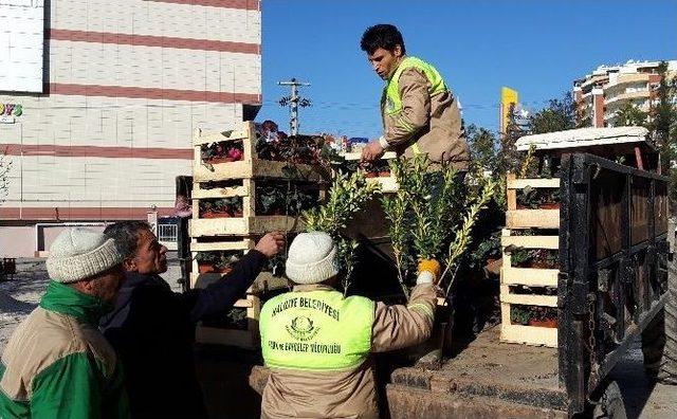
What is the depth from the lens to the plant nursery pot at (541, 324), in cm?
440.6
